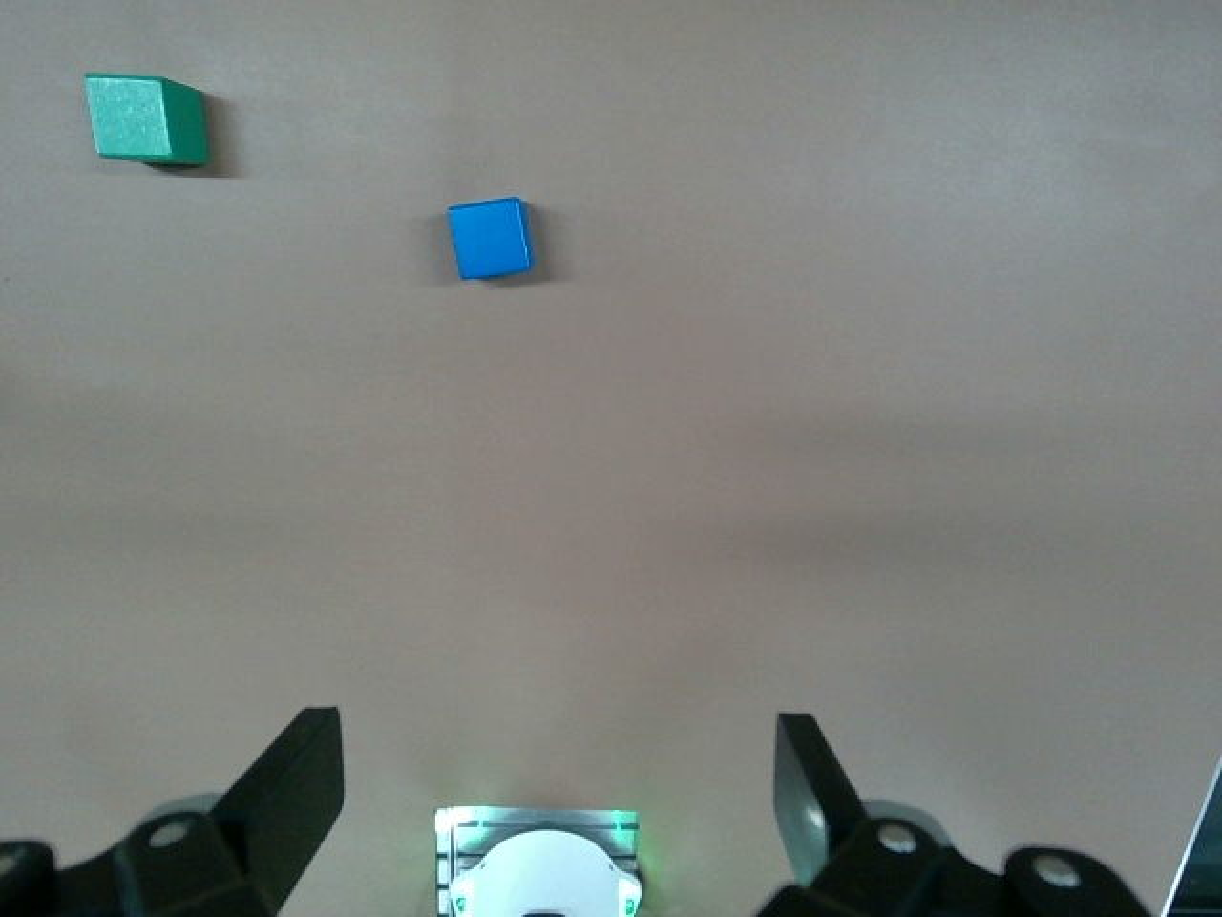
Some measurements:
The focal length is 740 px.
Q1. After swapping the positions of the block at (146, 119) and the small plain blue cube at (489, 230) in an editor, which side of the block at (146, 119) is the small plain blue cube at (489, 230) on, left or right?
A. right B. left
A1. B. left

Q2. If this photo were flipped top to bottom, would the block at (146, 119) appear to the right or left of the small plain blue cube at (489, 230)?
A. left B. right
A2. A. left

